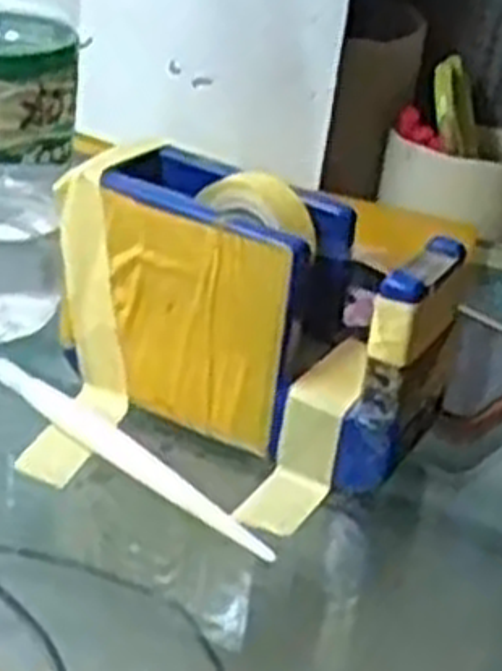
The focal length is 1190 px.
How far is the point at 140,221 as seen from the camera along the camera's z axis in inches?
15.54

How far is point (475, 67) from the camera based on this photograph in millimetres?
670

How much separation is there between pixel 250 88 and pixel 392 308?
272 millimetres

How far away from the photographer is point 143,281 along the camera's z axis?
15.86 inches

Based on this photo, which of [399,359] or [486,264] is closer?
[399,359]

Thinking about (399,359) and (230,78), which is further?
(230,78)

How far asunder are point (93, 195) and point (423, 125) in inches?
10.00

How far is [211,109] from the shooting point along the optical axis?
2.018ft

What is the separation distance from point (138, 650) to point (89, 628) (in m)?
0.027

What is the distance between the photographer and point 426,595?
58.0 centimetres

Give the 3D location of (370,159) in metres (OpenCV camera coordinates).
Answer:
(0.064, -0.094, 0.627)

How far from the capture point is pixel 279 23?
0.573 metres

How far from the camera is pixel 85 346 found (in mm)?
428

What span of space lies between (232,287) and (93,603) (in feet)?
0.787

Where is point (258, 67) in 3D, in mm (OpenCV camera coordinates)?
(4, -135, 590)

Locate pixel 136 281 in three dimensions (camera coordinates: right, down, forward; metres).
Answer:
(-0.038, -0.019, 0.404)

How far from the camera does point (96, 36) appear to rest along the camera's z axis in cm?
62.8

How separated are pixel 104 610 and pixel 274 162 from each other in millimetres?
235

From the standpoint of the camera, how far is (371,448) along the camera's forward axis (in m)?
0.383

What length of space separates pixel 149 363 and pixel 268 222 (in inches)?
2.64
